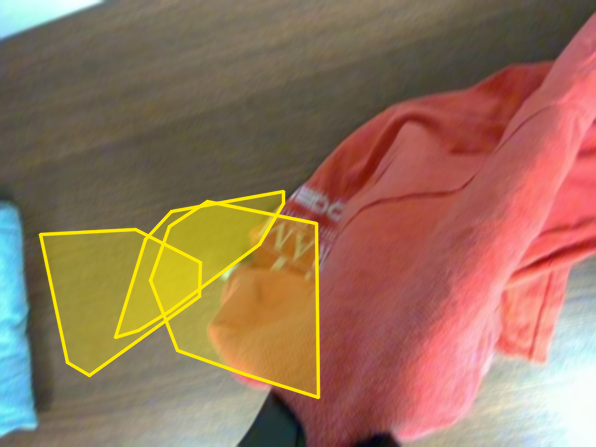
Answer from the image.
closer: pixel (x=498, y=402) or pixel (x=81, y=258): pixel (x=498, y=402)
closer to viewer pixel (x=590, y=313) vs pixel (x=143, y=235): pixel (x=590, y=313)
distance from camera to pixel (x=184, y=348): 41.9cm
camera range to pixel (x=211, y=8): 42.9cm
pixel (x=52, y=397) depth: 44.2cm
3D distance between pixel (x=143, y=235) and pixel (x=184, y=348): 12.0cm
